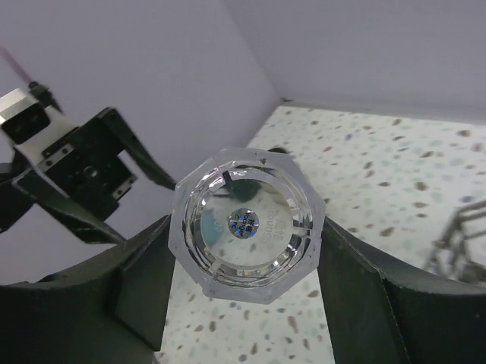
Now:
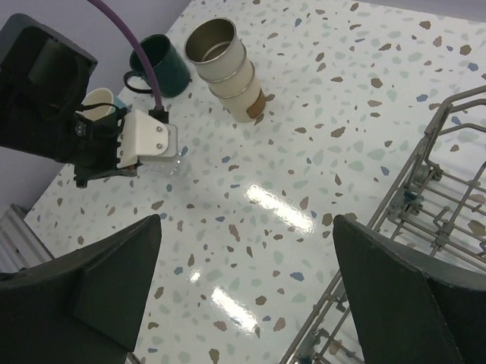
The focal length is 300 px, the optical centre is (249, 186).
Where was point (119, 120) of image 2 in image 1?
moved
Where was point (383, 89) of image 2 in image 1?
[428, 191]
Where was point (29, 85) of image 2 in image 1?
moved
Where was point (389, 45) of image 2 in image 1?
[431, 152]
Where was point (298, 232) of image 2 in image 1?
hidden
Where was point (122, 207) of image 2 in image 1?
[200, 294]
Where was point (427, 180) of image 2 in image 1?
[476, 280]
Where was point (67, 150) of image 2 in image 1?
moved
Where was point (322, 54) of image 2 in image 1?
[370, 162]
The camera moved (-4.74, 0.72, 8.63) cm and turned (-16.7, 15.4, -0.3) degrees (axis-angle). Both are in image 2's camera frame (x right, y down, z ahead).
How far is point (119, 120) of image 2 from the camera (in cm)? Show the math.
Same point in image 1: it moved, so can't triangulate
Depth by eye ≈ 35.3 cm
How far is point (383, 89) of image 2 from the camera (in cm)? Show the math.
Same point in image 1: (428, 191)
Lens distortion: small
Without the rotation = (428, 191) rotated by (16.7, -15.4, 0.3) degrees = (336, 106)
Shift in x = 336 − 383 = -47 px
Pixels from centre = 336 − 249 = 87 px
Depth = (focal length × move right − pixels from centre × move ahead) / shift = (300 × (-4.74) − 87 × 8.63) / (-47) = (-1422 − 750.81) / (-47) = -2172.81 / (-47) = 46.2 cm
